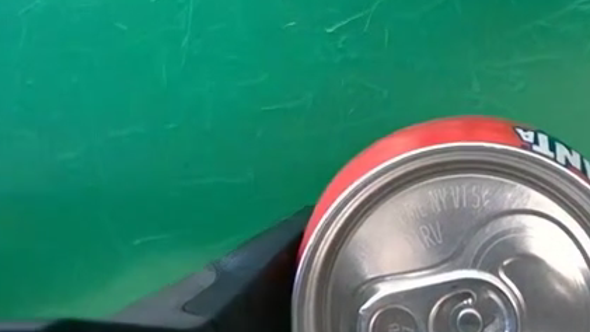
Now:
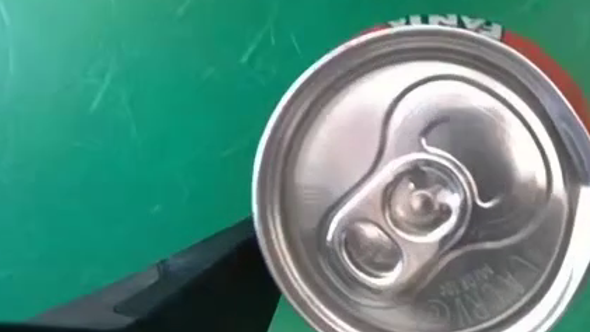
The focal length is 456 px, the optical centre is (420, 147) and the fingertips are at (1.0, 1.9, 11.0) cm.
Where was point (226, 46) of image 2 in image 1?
[318, 9]
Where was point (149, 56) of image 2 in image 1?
out of view
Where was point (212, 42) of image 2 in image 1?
out of view
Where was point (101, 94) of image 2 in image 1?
out of view
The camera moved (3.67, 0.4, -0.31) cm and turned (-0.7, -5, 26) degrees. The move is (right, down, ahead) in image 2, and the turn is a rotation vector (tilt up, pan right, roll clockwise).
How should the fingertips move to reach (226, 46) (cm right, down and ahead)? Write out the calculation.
In image 1: (318, 9)
Lens distortion: small
Without the rotation = (318, 9) rotated by (0.7, 5, -26) degrees = (307, 55)
Parallax in x = 307 - 226 = 81 px
Pixels from centre = 307 - 420 = -113 px
Depth = (focal length * move right - pixels from centre * move ahead) / parallax = (456 * 3.67 - (-113) * (-0.31)) / 81 = (1673.52 - 35.03) / 81 = 1638.49 / 81 = 20.2 cm
Right of the camera = (x - centre x) * depth / focal length = (226 - 420) * 20.2 / 456 = -8.6 cm
Down from the camera = (y - centre y) * depth / focal length = (46 - 147) * 20.2 / 456 = -4.5 cm
Offset = (right, down, depth) - fingertips = (-8.6, -4.5, 20.2) - (1.0, 1.9, 11.0) = (-9.6, -6.4, 9.2) cm
Between the fingers? no
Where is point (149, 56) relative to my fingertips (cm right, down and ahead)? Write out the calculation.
In image 1: out of view, so can't triangulate
Depth ≈ 20.4 cm
Right of the camera ≈ -12.3 cm
Down from the camera ≈ -4.1 cm
Offset = (right, down, depth) - fingertips = (-12.3, -4.1, 20.4) - (1.0, 1.9, 11.0) = (-13.3, -6.0, 9.4) cm
Between the fingers? no
